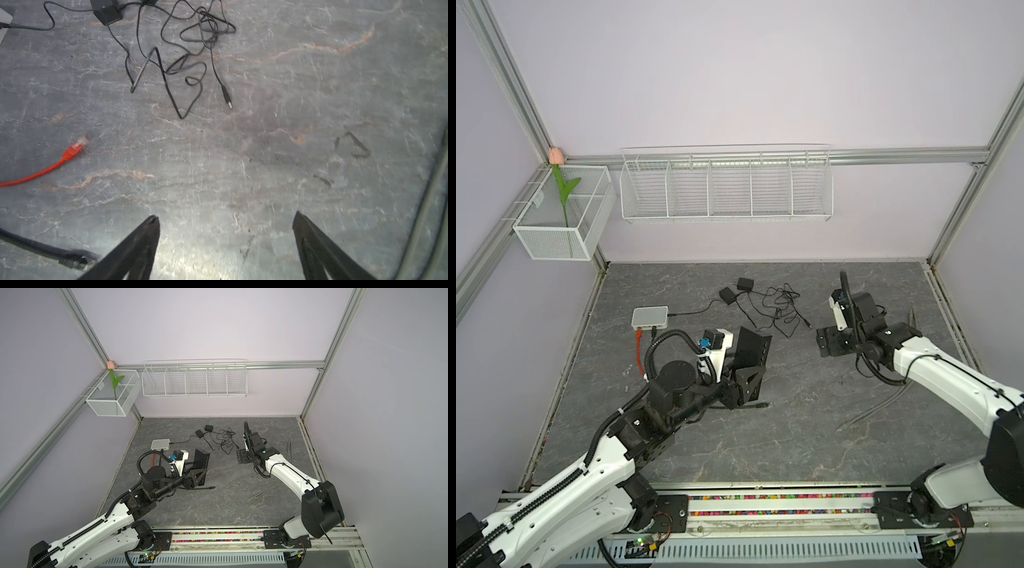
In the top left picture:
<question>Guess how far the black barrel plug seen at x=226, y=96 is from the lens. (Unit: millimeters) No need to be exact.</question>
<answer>Roughly 242 mm from the viewpoint.</answer>
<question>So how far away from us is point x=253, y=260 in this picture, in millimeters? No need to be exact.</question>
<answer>About 204 mm.</answer>
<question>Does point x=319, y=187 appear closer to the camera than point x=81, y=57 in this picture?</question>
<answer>yes</answer>
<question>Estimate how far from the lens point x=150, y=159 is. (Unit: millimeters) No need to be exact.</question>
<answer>I'd say 234 mm.</answer>
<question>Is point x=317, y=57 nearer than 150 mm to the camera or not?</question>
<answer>no</answer>
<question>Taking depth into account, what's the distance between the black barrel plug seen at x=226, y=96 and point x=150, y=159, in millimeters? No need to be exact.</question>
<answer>~144 mm</answer>
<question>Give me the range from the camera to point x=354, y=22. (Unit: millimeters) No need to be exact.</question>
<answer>Close to 264 mm.</answer>
